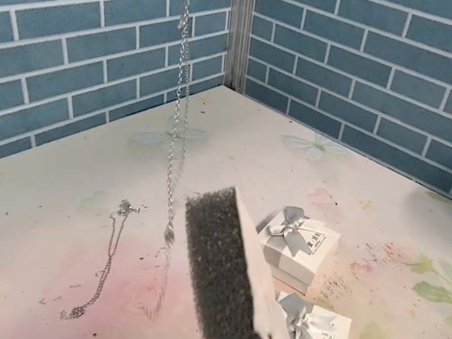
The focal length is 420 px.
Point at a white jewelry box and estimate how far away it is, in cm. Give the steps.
Location: (296, 268)
Edges: (264, 227), (322, 265)
Span in the image = √((322 − 264)² + (265 − 227)²) = 69 px
True span ≈ 7.1 cm
Distance = focal length × true span ÷ span in the image = 420 × 7.1 ÷ 69 = 43.2 cm
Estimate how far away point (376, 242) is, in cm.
52.1
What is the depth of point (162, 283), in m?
0.423
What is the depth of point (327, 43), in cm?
74.2
